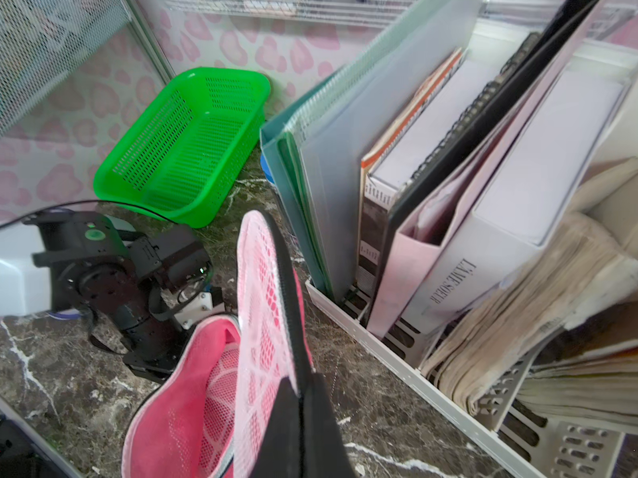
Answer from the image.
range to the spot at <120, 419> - 15 inches
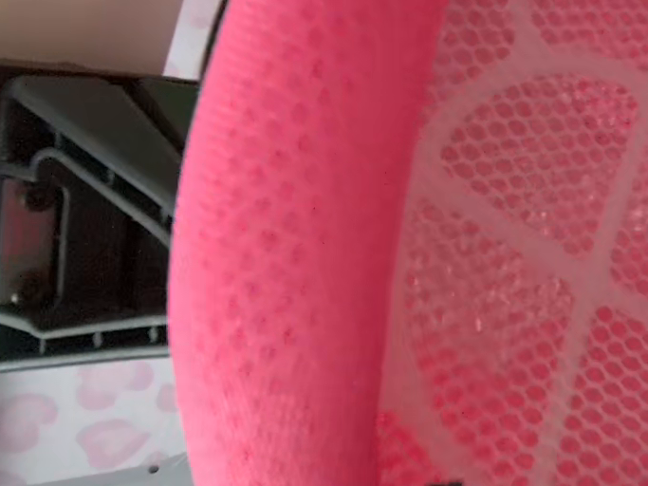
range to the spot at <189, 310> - 4 inches
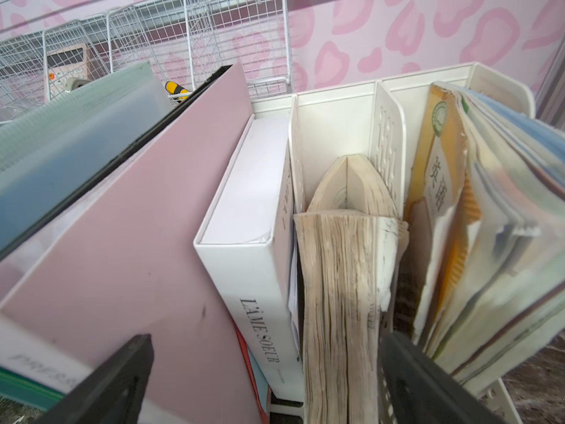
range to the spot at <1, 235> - 4 inches
